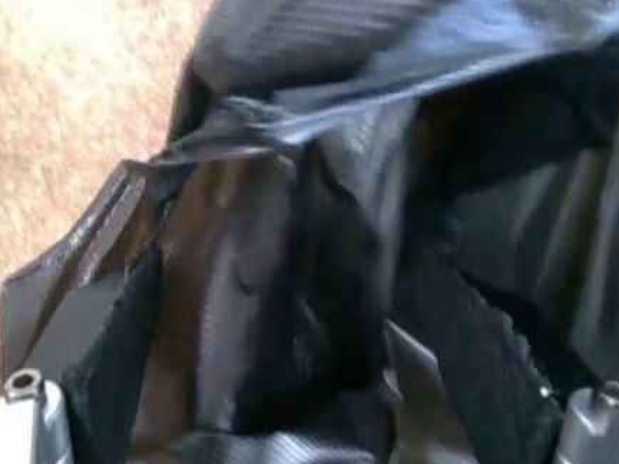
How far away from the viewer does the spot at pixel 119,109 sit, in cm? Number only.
38
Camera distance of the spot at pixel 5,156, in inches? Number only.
13
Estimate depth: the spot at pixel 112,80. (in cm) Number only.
38
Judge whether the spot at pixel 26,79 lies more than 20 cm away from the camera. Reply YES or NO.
YES
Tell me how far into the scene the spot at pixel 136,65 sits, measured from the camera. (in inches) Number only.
15
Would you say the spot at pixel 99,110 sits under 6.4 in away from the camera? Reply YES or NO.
NO
